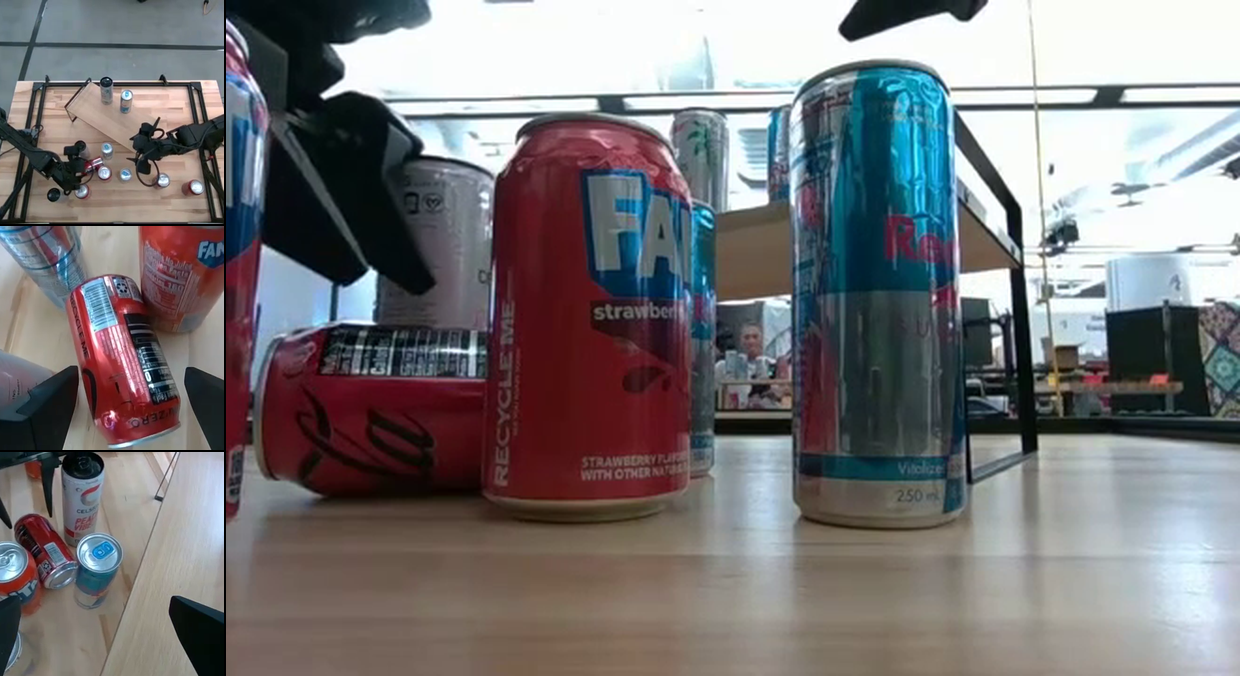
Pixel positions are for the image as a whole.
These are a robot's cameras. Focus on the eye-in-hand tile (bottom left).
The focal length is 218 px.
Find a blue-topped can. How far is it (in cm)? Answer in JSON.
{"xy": [97, 568], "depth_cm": 23.5}
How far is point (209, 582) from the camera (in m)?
0.218
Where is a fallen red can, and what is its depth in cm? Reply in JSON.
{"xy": [45, 552], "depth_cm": 31.8}
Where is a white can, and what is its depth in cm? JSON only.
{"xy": [83, 498], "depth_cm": 29.0}
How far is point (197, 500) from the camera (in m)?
0.270
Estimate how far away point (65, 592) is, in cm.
36.0
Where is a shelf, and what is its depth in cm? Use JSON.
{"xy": [215, 545], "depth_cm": 23.9}
